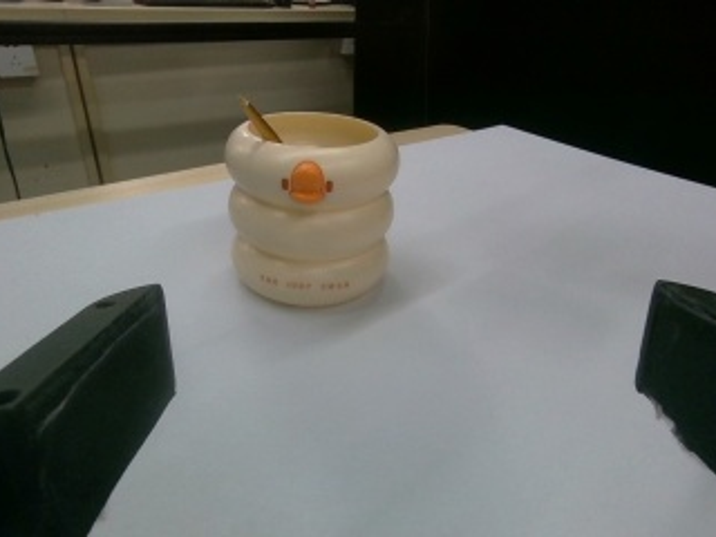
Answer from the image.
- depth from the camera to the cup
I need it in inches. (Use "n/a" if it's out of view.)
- 10.1 inches.
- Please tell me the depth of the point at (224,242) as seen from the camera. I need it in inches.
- 14.3 inches.
